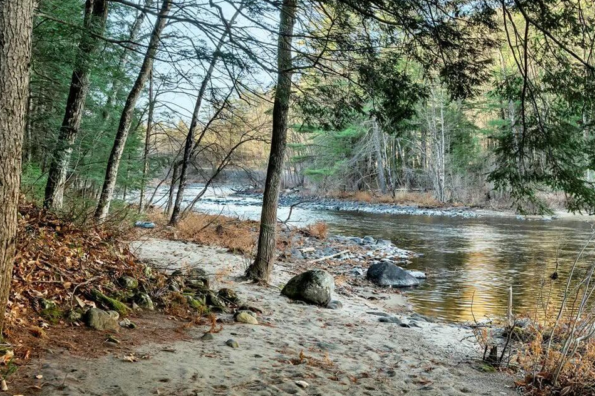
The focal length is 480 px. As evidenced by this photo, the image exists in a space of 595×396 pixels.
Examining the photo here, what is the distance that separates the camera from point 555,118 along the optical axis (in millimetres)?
4728

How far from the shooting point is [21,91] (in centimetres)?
401

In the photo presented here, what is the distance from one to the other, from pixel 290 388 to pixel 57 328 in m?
2.39

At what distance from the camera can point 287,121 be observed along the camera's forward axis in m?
8.59

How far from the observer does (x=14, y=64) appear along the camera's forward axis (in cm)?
391

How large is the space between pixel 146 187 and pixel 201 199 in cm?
1785

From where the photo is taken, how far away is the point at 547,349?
5.30 meters

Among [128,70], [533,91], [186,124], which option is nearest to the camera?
[533,91]

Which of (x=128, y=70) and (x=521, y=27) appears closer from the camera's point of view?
(x=521, y=27)

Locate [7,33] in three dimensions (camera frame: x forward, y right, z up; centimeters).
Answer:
(385, -229, 131)

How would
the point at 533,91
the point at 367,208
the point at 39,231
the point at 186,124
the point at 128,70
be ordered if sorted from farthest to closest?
the point at 367,208, the point at 186,124, the point at 128,70, the point at 39,231, the point at 533,91

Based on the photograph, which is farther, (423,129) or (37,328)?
(423,129)

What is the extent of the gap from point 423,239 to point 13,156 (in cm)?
1680

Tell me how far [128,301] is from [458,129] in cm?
3289

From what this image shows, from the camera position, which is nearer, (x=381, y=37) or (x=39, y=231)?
(x=381, y=37)

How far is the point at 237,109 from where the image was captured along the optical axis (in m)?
7.17

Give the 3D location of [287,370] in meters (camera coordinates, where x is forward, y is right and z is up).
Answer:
(4.81, -0.10, -1.72)

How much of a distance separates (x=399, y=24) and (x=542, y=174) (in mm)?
2124

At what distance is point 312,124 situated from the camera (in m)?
6.29

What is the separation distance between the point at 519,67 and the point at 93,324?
4824mm

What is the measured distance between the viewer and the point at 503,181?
16.1 feet

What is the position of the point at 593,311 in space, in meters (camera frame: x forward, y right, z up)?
(5.13, 3.26, -1.26)

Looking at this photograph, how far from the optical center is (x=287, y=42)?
5470 millimetres
